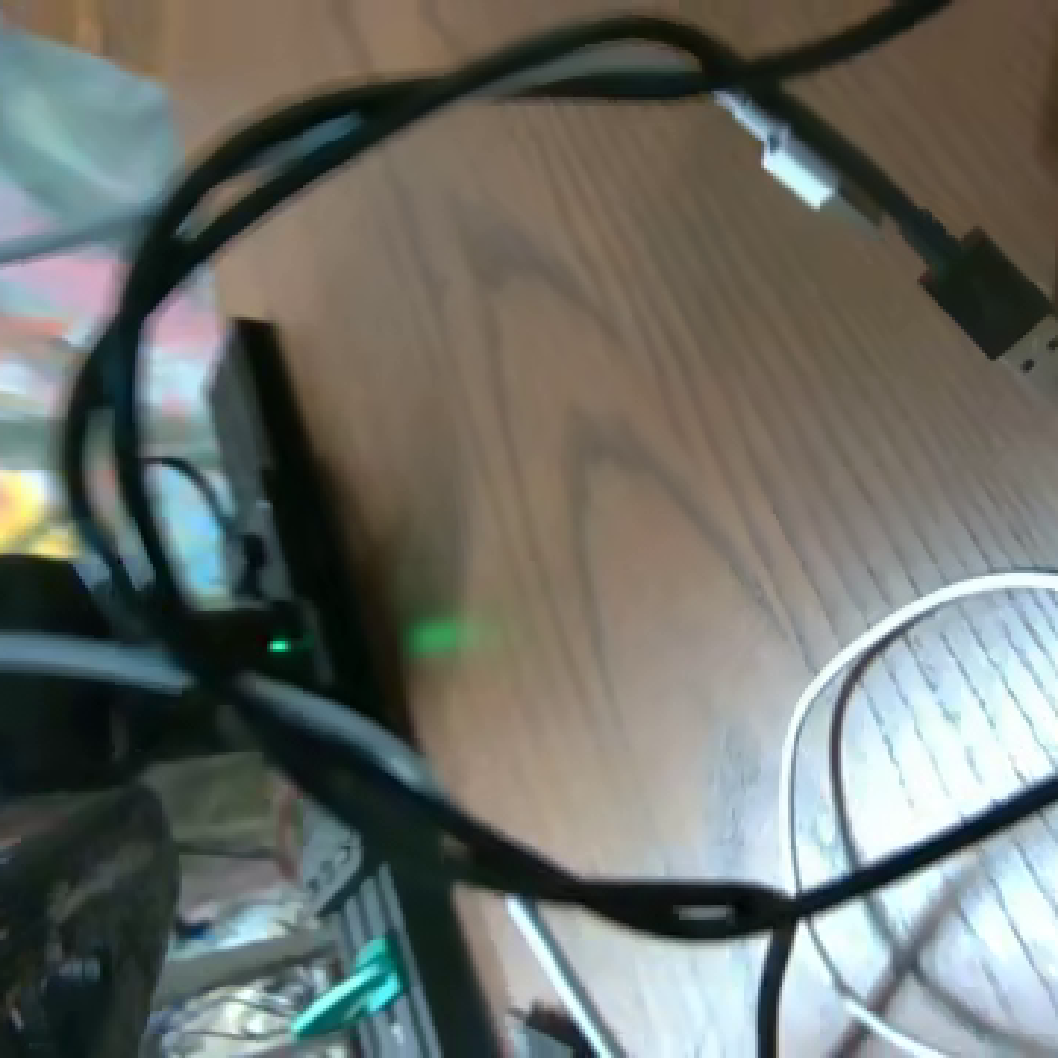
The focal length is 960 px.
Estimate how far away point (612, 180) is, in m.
0.298
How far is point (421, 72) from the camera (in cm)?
39.4
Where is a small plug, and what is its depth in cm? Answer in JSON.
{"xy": [988, 295], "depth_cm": 17.2}
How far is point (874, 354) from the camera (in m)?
0.222
